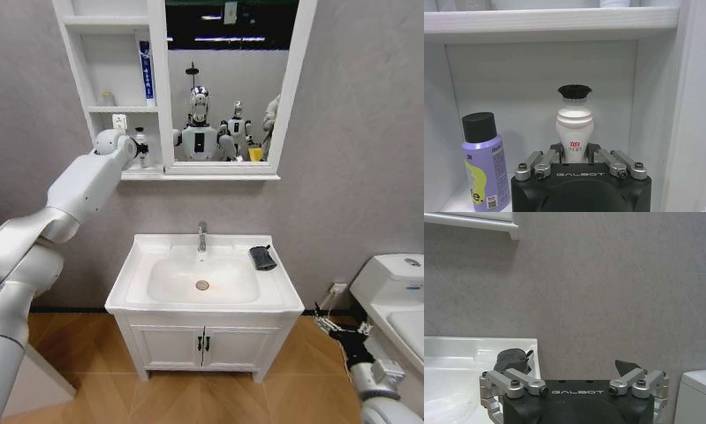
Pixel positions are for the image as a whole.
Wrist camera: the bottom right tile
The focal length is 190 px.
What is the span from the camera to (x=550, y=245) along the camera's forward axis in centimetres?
70.8

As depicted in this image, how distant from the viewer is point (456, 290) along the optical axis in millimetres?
663

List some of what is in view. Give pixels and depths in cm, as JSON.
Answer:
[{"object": "towel", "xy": [511, 359], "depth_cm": 55.8}]

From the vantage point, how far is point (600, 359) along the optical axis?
0.81 m

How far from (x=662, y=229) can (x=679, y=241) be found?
97mm

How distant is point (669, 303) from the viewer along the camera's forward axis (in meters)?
0.84

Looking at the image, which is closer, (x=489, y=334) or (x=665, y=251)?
(x=489, y=334)

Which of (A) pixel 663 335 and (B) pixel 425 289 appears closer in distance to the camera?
(B) pixel 425 289

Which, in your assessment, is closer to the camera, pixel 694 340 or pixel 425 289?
pixel 425 289

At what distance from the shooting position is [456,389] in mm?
563

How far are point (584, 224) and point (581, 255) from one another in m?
0.12

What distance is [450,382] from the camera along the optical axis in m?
0.57

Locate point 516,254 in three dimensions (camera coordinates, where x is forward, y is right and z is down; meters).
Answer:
(0.688, -0.180, -0.234)

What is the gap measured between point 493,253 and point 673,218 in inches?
29.42

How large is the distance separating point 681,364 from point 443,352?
101.3 centimetres

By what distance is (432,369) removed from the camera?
568 mm

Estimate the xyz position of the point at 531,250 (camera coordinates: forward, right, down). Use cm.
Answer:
(69.6, -12.7, -25.1)

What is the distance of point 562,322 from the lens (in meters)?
0.76
